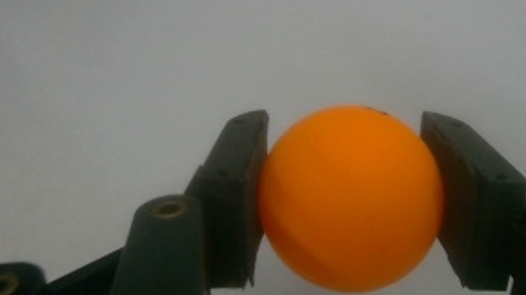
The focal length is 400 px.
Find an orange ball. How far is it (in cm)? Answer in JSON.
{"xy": [352, 199], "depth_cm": 7.1}
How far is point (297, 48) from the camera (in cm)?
21.2
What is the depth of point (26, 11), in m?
0.23
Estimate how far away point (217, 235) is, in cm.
7.0
